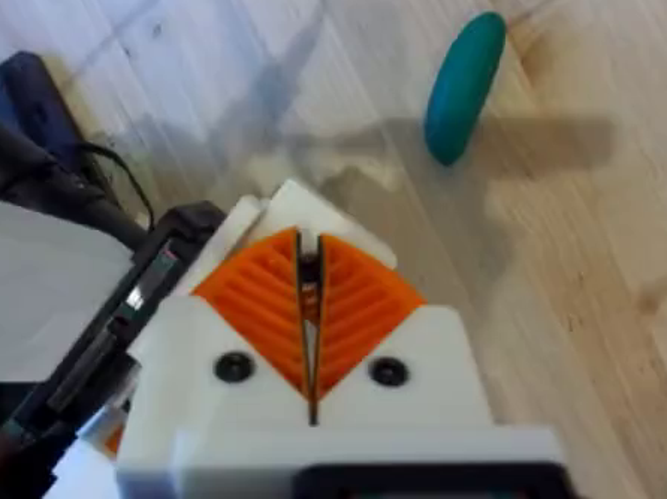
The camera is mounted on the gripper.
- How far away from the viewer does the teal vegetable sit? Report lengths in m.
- Approximately 0.318 m.
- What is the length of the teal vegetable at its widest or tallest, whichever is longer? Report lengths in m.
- Approximately 0.091 m.
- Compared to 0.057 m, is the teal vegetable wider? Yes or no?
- No.
